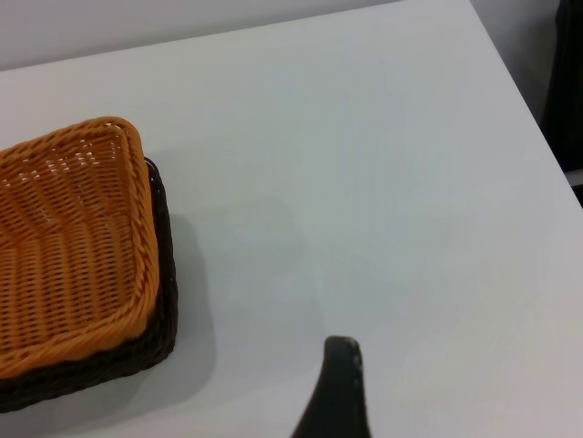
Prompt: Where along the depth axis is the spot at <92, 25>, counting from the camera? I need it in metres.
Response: 0.720 meters

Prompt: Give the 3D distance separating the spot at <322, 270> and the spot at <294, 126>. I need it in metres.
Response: 0.187 meters

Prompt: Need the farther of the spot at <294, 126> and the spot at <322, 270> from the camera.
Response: The spot at <294, 126>

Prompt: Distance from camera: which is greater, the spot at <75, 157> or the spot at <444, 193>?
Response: The spot at <444, 193>

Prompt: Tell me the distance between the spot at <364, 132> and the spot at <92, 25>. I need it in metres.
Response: 0.386 meters

